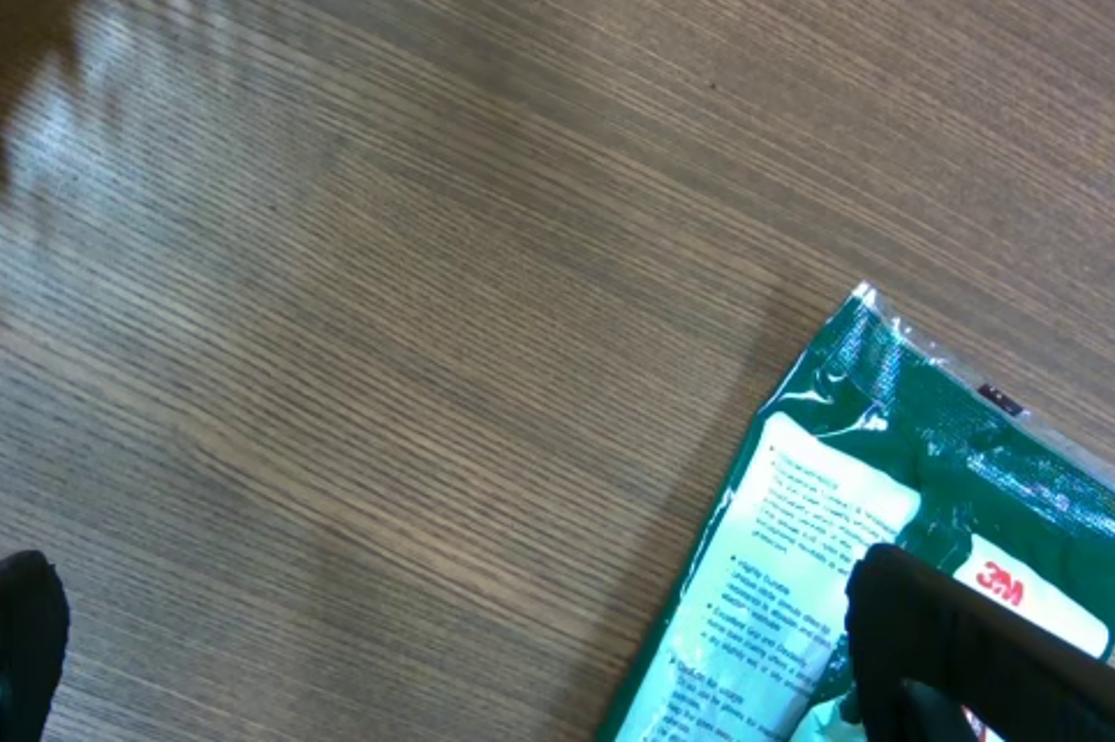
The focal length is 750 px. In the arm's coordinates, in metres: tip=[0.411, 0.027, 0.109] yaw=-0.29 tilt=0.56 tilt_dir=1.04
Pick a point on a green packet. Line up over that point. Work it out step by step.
Green packet: pixel (896, 454)
Where the gripper would land: (392, 481)
Offset right in the picture: about 0.152 m
Offset up in the picture: about 0.008 m
Picture right, in the arm's axes = (cos(yaw), sin(yaw)) = (cos(-0.29), sin(-0.29)) = (0.958, -0.286)
Picture up, in the arm's axes = (-sin(yaw), cos(yaw)) = (0.286, 0.958)
Move = offset right * picture right + offset up * picture up = 0.152 * (0.958, -0.286) + 0.008 * (0.286, 0.958) = (0.148, -0.036) m
Target = tip + move = (0.411, 0.027) + (0.148, -0.036) = (0.559, -0.009) m
Length of the move = sqrt(0.148^2 + (-0.036)^2) = 0.152 m
Already lined up (within 0.02 m)? 0.152 >= 0.02, so no
